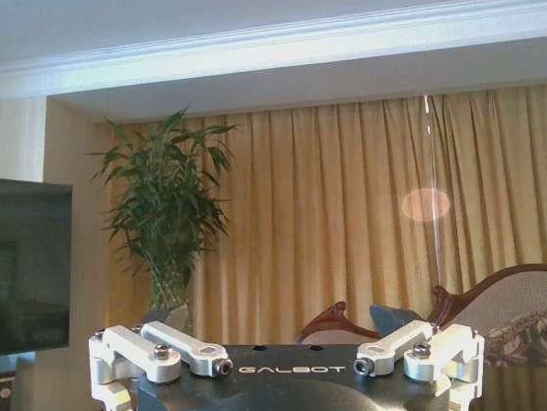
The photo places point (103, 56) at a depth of 2.43m.
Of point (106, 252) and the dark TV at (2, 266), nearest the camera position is the dark TV at (2, 266).
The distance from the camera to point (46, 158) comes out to 2.45m.
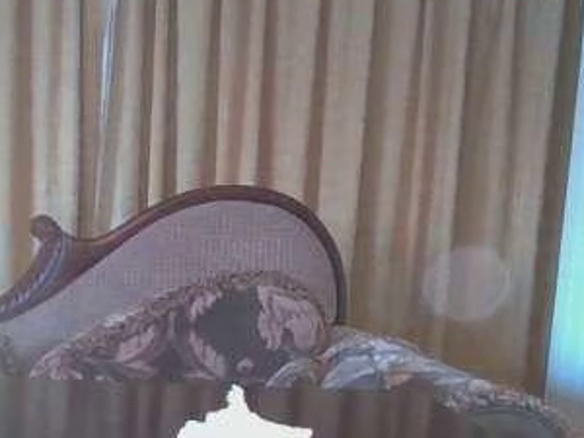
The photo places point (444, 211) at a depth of 2.73m.
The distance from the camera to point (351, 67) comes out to 2.67m.
